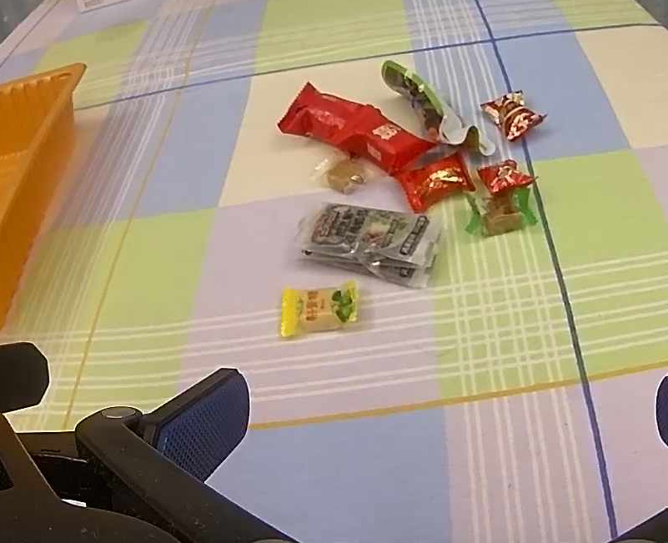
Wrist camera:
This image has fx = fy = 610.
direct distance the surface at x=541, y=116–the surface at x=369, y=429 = 25.4 cm
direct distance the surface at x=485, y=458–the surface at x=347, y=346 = 10.0 cm
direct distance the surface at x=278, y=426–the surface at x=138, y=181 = 25.5 cm
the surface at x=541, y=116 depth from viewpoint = 41.7 cm
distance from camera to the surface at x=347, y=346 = 34.3 cm
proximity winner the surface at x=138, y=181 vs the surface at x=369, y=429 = the surface at x=369, y=429
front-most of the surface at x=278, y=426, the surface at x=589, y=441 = the surface at x=589, y=441
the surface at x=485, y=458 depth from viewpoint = 28.3 cm
